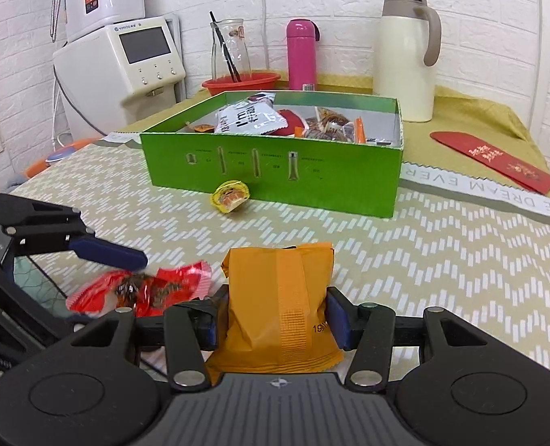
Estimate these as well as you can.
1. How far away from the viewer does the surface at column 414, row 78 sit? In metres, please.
0.474 metres.
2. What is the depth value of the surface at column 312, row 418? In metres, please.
0.044 metres.
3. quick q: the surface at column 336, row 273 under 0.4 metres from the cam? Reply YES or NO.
YES.
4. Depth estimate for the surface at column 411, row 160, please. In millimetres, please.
367 millimetres.
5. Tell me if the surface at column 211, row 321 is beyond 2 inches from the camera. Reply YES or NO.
YES.
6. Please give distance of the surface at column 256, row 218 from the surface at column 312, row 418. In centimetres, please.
23.8 centimetres.
